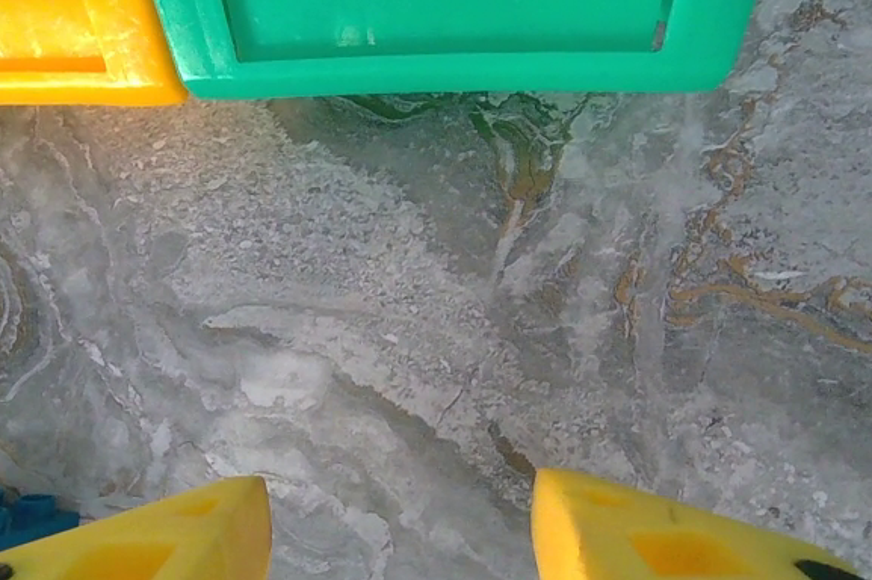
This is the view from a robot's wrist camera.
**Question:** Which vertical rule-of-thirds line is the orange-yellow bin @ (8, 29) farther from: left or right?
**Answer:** right

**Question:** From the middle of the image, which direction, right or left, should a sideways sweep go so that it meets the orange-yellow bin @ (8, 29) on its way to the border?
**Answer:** left

